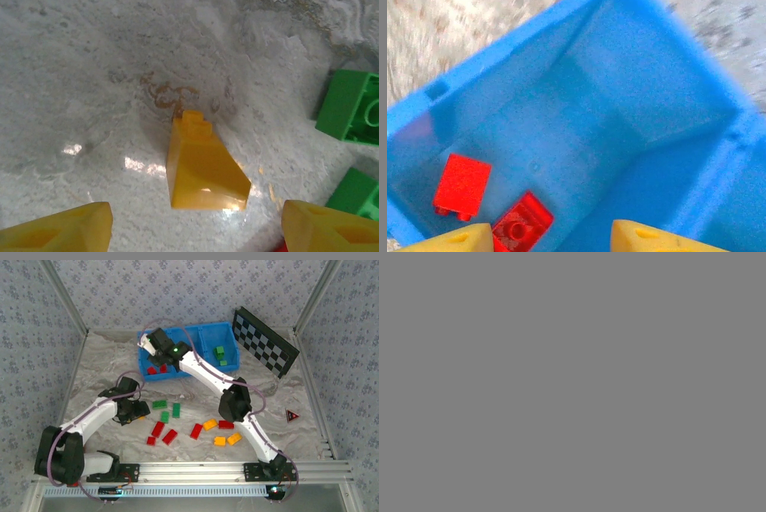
The left/right displacement of the tray at pixel 668,59 relative to the tool tip is 9.4 cm to the right.
In the wrist camera image, pointing straight at the tray at pixel 668,59 requires the gripper to move up.
In this image, the depth of the tray at pixel 668,59 is roughly 23.1 cm.
